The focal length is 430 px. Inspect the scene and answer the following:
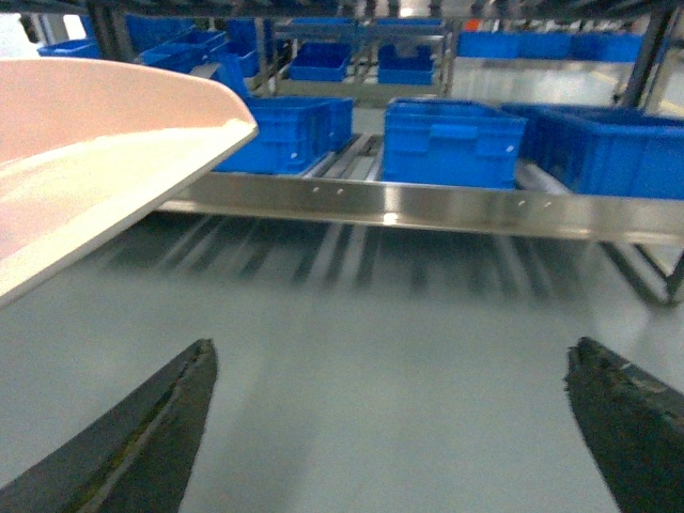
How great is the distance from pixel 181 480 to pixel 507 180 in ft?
3.408

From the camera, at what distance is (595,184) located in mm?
978

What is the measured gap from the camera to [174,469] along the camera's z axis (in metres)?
0.080

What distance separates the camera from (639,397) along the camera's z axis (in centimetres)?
7.7

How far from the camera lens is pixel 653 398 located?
2.97 inches

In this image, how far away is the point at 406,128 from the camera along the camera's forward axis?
99.1 cm

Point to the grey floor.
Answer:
(374,343)

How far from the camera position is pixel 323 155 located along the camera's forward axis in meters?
1.289

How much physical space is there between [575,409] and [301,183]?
0.984m

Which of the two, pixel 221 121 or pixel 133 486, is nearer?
pixel 133 486

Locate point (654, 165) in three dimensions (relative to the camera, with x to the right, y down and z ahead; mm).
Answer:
(665, -225, 939)

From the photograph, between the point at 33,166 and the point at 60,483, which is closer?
the point at 60,483

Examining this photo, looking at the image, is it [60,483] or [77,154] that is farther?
[77,154]

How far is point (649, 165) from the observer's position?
940 mm

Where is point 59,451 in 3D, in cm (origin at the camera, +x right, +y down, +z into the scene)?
(-4.6, 2.9, 6.8)

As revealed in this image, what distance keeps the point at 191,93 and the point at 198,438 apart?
27.9cm

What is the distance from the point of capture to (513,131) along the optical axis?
967 millimetres
